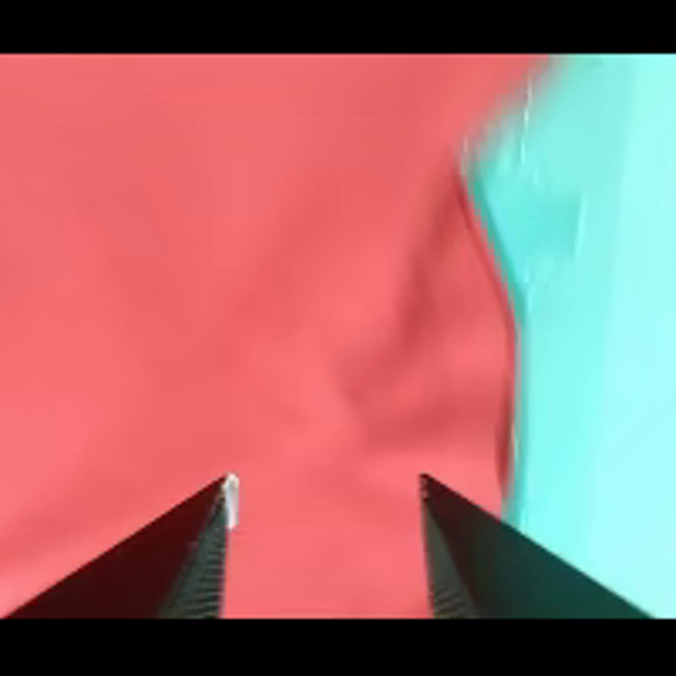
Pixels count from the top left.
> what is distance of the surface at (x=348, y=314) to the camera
The surface at (x=348, y=314) sits about 28.7 centimeters away.
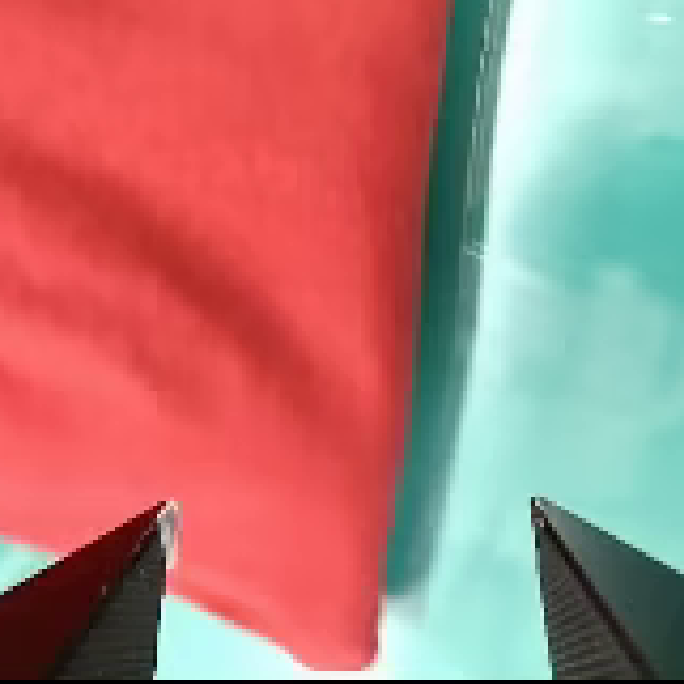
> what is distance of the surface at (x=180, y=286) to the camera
The surface at (x=180, y=286) sits about 22.6 centimeters away.
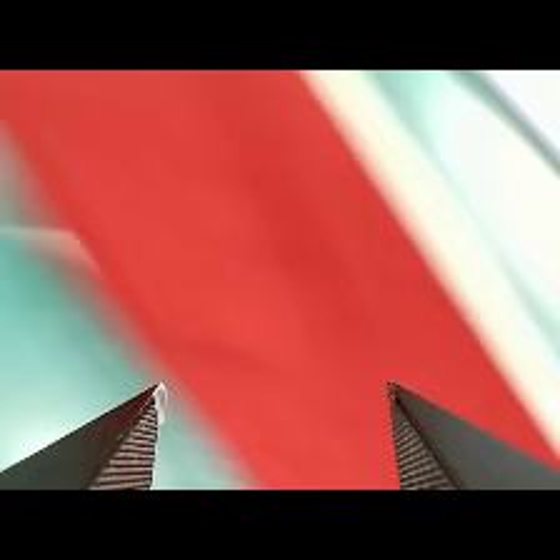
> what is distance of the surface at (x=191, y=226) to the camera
The surface at (x=191, y=226) sits about 38.1 centimeters away.
